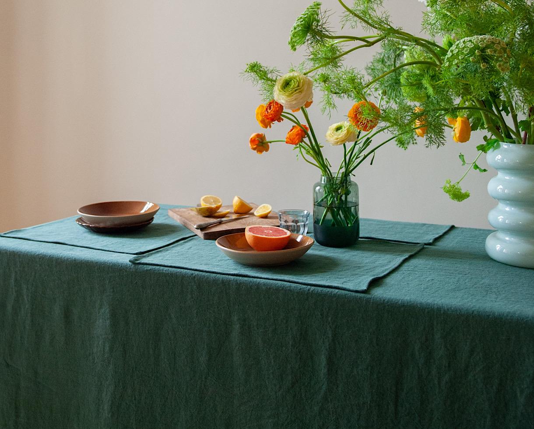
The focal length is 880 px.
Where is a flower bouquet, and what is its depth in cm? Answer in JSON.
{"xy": [310, 148], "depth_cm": 189.6}
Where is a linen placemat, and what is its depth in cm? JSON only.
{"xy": [298, 271], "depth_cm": 171.4}
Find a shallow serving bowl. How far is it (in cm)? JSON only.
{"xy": [263, 258], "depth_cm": 171.3}
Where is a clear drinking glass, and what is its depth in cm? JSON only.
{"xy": [294, 220], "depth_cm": 190.0}
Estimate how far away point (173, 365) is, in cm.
175.8
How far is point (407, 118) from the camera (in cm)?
172.4
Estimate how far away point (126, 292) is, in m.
1.781
